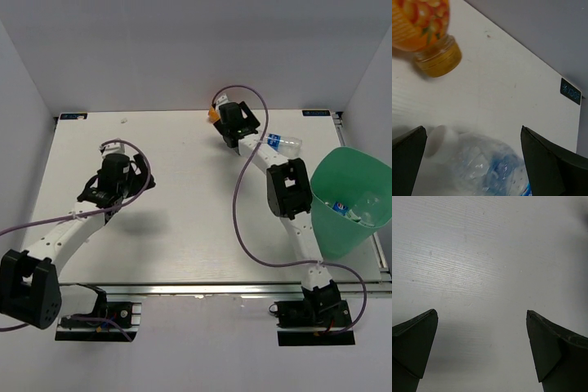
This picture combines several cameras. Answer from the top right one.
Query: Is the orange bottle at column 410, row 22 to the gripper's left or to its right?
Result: left
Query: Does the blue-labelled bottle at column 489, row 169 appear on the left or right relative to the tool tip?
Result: right
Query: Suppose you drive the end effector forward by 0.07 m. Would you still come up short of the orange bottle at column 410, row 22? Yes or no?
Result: no
